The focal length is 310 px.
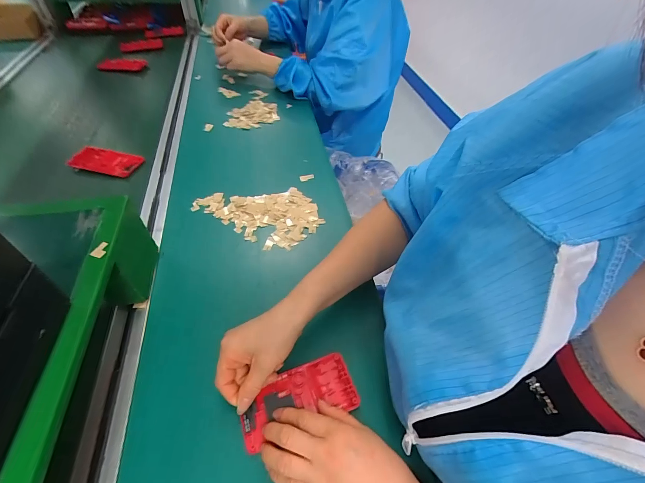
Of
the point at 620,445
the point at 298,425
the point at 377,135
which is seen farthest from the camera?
the point at 377,135

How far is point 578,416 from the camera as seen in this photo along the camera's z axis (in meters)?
0.16

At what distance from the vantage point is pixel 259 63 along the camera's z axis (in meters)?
0.78

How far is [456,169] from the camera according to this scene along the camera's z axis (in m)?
0.23

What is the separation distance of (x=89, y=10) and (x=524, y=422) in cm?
162.3

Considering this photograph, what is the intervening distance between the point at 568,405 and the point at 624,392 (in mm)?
26

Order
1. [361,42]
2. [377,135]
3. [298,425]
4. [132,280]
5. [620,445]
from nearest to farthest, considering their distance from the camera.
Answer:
[620,445] < [298,425] < [132,280] < [361,42] < [377,135]

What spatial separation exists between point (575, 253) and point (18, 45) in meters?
1.51

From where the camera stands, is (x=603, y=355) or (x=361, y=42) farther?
(x=361, y=42)

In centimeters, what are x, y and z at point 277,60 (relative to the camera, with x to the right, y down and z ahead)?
(-11.2, -45.6, 76.9)

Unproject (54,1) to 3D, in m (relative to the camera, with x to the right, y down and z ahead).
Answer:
(-0.941, -0.842, 1.073)

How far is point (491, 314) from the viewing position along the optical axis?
21.1 cm

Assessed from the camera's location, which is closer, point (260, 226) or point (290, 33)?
point (260, 226)

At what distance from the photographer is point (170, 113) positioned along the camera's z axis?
718 millimetres

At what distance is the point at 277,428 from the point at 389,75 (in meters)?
0.85

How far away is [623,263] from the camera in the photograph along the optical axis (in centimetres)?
15.4

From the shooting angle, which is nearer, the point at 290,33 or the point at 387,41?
the point at 387,41

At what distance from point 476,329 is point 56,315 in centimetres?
34.8

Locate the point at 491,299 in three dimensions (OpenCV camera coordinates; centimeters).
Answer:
(11.9, 4.1, 21.5)

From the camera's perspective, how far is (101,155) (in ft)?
1.94

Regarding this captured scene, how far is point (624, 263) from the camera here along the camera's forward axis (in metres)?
0.15

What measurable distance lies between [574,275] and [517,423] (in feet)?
0.30

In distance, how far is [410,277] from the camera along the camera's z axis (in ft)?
0.99
